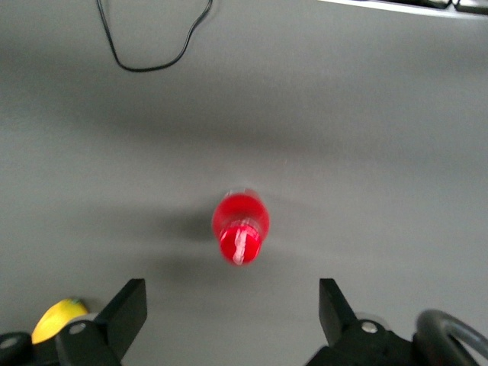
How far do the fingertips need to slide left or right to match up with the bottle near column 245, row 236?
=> 0.8 centimeters right
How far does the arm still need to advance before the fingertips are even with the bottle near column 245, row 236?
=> ~5.8 centimeters
